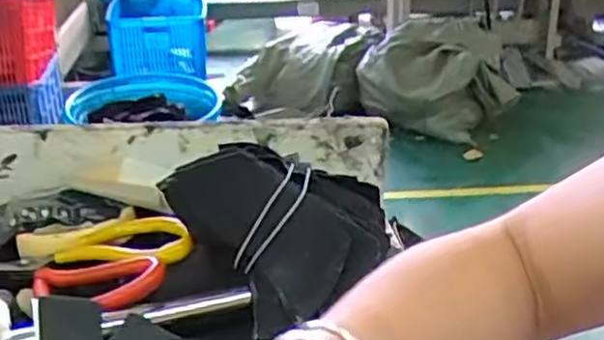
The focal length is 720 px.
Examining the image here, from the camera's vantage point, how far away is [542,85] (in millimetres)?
2707

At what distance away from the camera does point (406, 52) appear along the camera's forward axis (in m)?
2.348

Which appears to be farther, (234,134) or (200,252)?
(234,134)

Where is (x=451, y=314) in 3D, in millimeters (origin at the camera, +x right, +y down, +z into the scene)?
(70, 67, 334)

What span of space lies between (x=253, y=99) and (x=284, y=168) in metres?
2.272

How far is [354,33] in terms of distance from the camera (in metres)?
2.542

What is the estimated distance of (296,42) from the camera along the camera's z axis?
2698 mm

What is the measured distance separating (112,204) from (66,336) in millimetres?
170

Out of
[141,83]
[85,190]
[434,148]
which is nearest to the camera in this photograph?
[85,190]

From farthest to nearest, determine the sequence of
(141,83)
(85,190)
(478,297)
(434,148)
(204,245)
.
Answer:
(141,83)
(434,148)
(85,190)
(204,245)
(478,297)

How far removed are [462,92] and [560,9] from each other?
0.668 m

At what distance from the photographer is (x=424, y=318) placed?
32.9 cm

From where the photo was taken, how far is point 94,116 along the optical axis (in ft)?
8.174

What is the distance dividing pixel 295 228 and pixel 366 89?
2008 mm

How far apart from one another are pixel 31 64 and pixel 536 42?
6.158 feet

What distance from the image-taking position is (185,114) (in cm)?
244.1

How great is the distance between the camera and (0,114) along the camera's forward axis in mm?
2626

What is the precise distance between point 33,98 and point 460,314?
2390 millimetres

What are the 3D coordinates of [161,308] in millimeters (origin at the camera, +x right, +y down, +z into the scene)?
(-90, 90, 465)

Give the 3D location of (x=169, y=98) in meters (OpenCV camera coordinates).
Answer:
(-0.467, -0.254, 2.544)

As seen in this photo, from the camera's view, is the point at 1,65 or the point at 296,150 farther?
the point at 1,65

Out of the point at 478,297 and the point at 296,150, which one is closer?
the point at 478,297

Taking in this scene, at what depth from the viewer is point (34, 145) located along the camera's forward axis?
60.4 centimetres
